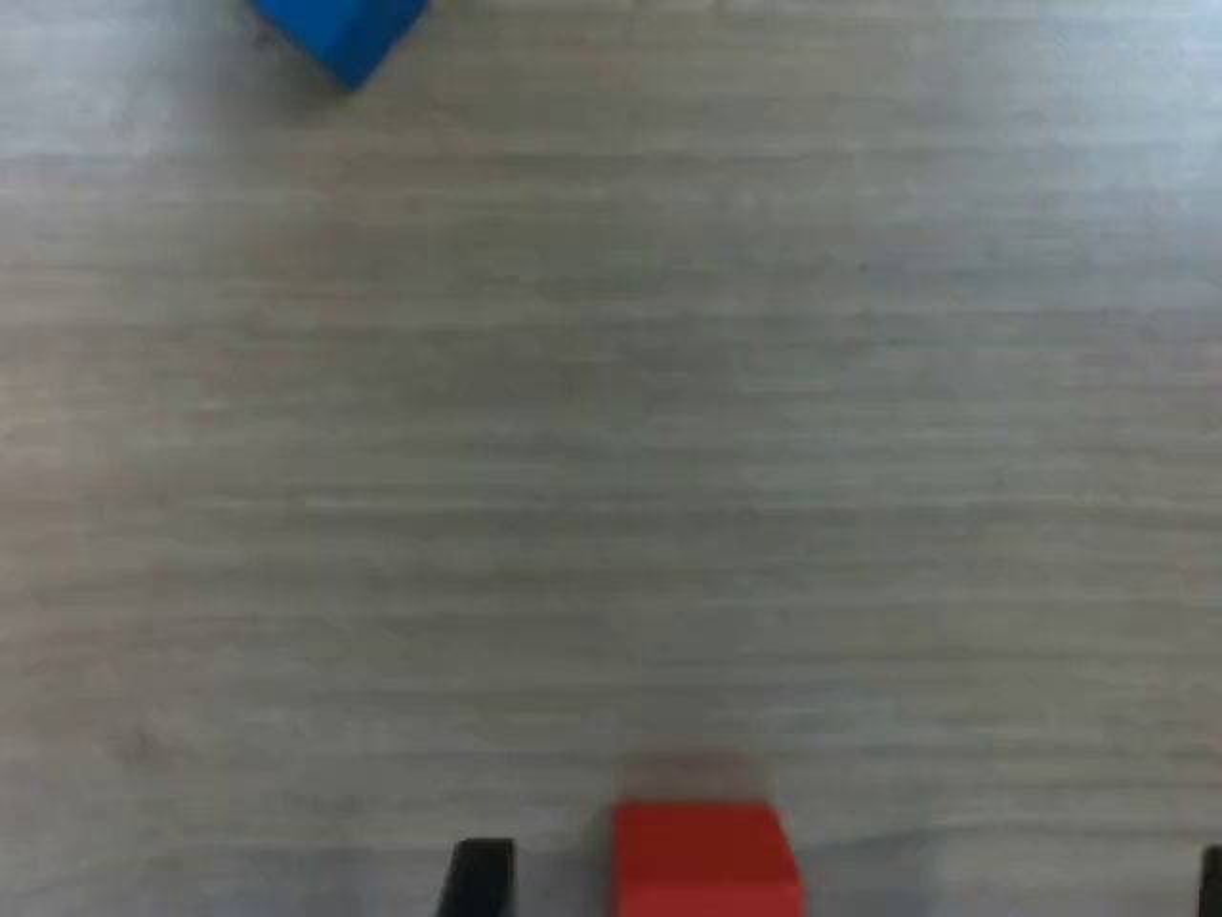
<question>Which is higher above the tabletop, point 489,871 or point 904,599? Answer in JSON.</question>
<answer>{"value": "point 489,871"}</answer>
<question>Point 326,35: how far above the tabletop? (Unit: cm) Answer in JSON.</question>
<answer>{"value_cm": 2.5}</answer>
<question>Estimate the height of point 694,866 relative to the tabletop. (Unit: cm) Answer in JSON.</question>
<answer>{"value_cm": 2.0}</answer>
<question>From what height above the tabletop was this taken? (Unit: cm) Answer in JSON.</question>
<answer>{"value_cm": 17.4}</answer>
